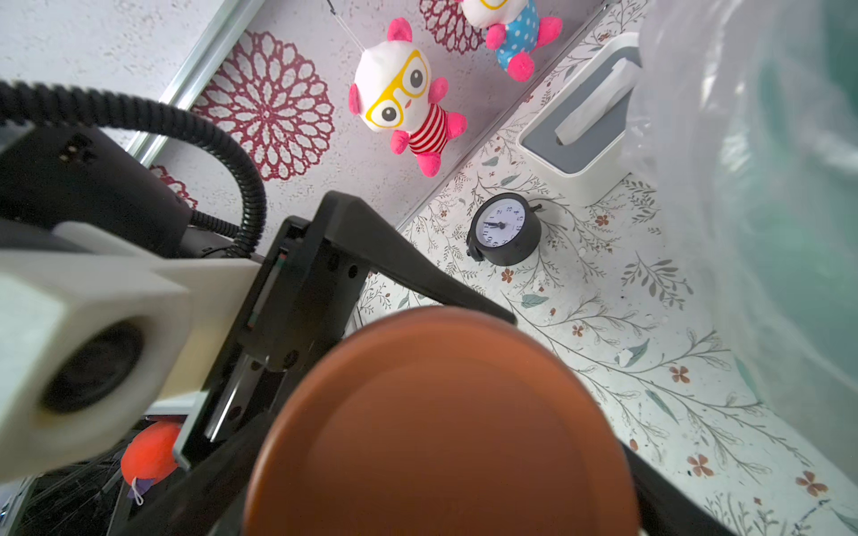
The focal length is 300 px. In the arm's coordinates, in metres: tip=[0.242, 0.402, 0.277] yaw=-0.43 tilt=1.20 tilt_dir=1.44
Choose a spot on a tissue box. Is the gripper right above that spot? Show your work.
Tissue box: pixel (579, 168)
Where the gripper would land: (427, 433)
Offset right in the picture ≈ 0.071 m
Offset up in the picture ≈ 0.269 m
Picture right, in the arm's axes = (cos(yaw), sin(yaw)) = (cos(-0.43), sin(-0.43)) = (0.909, -0.417)
Picture up, in the arm's axes = (-sin(yaw), cos(yaw)) = (0.417, 0.909)
Move = offset right × picture right + offset up × picture up = 0.071 × (0.909, -0.417) + 0.269 × (0.417, 0.909) = (0.177, 0.215) m
Target = tip + move = (0.242, 0.402) + (0.177, 0.215) = (0.419, 0.617) m
Distance to move = √(0.177² + 0.215²) = 0.278 m
Lined up (within 0.02 m)? 0.278 ≥ 0.02, so no
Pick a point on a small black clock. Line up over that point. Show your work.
Small black clock: pixel (505, 235)
Where the gripper would land: (427, 433)
Offset right in the picture ≈ -0.032 m (measured parallel to the ground, though from here the point appears right of the landing spot)
Offset up in the picture ≈ 0.240 m
Picture right, in the arm's axes = (cos(yaw), sin(yaw)) = (cos(-0.43), sin(-0.43)) = (0.909, -0.417)
Picture up, in the arm's axes = (-sin(yaw), cos(yaw)) = (0.417, 0.909)
Move = offset right × picture right + offset up × picture up = -0.032 × (0.909, -0.417) + 0.240 × (0.417, 0.909) = (0.071, 0.232) m
Target = tip + move = (0.242, 0.402) + (0.071, 0.232) = (0.313, 0.634) m
Distance to move = √(0.071² + 0.232²) = 0.243 m
Lined up before moving (within 0.02 m)? 0.243 ≥ 0.02, so no
